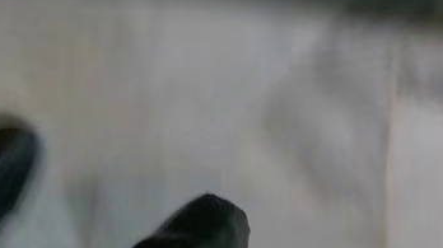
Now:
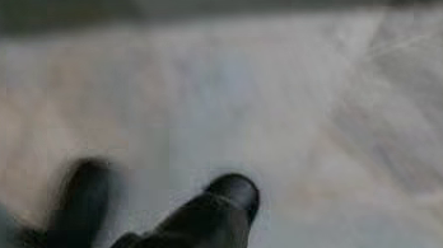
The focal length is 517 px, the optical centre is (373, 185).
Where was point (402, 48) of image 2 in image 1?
[346, 61]
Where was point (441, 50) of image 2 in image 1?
[383, 70]
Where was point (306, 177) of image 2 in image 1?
[221, 165]
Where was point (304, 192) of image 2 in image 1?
[217, 180]
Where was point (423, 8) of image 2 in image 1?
[374, 27]
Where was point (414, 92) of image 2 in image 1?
[349, 105]
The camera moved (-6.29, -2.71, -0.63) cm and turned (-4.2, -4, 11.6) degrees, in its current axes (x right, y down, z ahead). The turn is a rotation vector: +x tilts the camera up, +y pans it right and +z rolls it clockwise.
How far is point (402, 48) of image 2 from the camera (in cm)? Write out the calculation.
Match in image 1: (346, 61)
Lens distortion: small
With the camera's turn undone = (346, 61) rotated by (4.2, 4, -11.6) degrees = (353, 25)
Disparity in x = 353 - 402 = -49 px
Pixels from centre = 353 - 373 = -20 px
Depth = (focal length * move right - pixels from centre * move ahead) / disparity = (517 * (-6.29) - (-20) * (-0.63)) / (-49) = (-3251.93 - 12.6) / (-49) = -3264.53 / (-49) = 66.6 cm
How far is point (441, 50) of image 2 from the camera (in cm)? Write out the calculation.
Match in image 1: (383, 70)
Lens distortion: small
With the camera's turn undone = (383, 70) rotated by (4.2, 4, -11.6) degrees = (392, 26)
Disparity in x = 392 - 441 = -49 px
Pixels from centre = 392 - 373 = 19 px
Depth = (focal length * move right - pixels from centre * move ahead) / disparity = (517 * (-6.29) - 19 * (-0.63)) / (-49) = (-3251.93 - (-11.97)) / (-49) = -3239.96 / (-49) = 66.1 cm
